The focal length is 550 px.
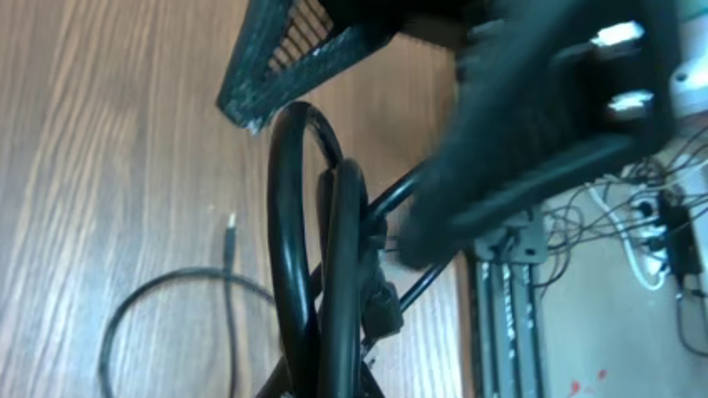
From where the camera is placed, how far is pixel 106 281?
1.341ft

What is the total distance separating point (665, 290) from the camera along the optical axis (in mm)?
1600

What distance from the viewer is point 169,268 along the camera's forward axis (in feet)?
1.392

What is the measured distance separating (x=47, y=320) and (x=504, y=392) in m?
0.359

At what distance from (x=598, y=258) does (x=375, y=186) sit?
1.280m

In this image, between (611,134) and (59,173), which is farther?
(59,173)

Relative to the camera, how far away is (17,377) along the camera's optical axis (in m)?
0.375

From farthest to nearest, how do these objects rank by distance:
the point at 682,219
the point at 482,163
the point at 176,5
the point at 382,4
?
the point at 682,219 > the point at 176,5 > the point at 382,4 > the point at 482,163

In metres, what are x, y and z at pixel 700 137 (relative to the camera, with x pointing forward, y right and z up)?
(1.715, 1.078, 0.191)

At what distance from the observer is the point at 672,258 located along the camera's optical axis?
1.635 metres

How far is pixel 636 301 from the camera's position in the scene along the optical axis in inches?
61.49

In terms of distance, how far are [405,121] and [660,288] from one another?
140.0 centimetres

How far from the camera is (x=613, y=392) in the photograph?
1.457 m

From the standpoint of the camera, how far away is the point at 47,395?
0.377 metres

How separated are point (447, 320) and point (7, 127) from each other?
397 millimetres

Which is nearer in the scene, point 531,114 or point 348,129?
point 531,114

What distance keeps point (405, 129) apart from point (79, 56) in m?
0.297

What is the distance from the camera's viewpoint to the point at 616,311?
60.26 inches

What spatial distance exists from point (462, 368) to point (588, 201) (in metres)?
1.301

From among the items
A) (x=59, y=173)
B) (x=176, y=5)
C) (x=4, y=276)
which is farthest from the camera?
(x=176, y=5)

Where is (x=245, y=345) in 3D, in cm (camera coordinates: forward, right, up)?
(42.3, -8.5, -11.4)

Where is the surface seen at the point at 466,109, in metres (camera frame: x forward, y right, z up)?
(0.117, 0.024, 0.019)

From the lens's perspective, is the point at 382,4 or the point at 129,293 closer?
the point at 382,4
